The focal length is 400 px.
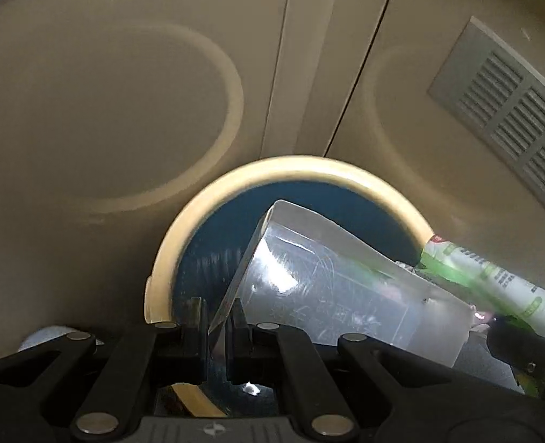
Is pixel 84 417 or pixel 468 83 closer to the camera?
pixel 84 417

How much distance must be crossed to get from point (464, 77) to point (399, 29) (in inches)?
2.69

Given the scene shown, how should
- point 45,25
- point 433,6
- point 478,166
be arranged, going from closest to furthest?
point 45,25
point 433,6
point 478,166

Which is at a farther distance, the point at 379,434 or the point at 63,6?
the point at 63,6

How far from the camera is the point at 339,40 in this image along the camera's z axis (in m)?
0.36

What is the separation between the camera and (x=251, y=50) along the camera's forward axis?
250 millimetres

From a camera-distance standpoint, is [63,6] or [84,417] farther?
[63,6]

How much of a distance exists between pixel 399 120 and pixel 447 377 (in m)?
0.35

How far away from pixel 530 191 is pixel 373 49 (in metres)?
0.20

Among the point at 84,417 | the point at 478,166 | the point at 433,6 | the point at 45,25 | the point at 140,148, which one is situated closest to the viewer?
the point at 84,417

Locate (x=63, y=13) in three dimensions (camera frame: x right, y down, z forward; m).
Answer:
(-0.078, -0.081, 0.128)

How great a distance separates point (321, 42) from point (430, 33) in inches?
3.71

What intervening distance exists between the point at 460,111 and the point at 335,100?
0.14 m

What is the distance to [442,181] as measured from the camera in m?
0.40

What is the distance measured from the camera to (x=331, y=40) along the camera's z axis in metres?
0.36

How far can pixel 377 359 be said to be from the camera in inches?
3.61

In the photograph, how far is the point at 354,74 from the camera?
0.38 meters

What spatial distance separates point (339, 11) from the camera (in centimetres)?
33.2

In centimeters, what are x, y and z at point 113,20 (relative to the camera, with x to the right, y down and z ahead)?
(-6.6, -8.6, 15.1)

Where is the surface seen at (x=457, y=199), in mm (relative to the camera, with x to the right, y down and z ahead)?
(196, -23, 403)

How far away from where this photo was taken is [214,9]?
0.643ft

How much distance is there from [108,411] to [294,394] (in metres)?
0.04

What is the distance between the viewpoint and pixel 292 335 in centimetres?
10.6
